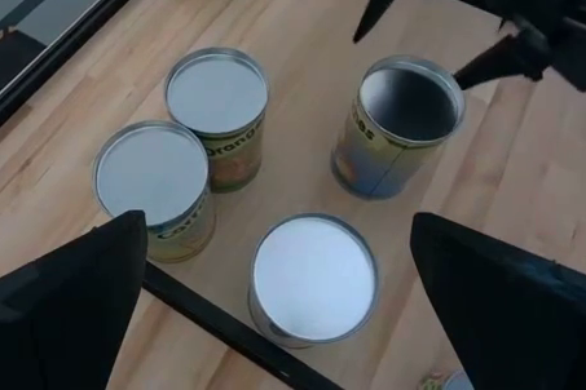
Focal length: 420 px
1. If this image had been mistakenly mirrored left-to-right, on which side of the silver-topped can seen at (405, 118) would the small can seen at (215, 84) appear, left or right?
Right.
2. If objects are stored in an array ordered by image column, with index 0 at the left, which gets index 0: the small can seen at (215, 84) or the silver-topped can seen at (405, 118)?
The small can.
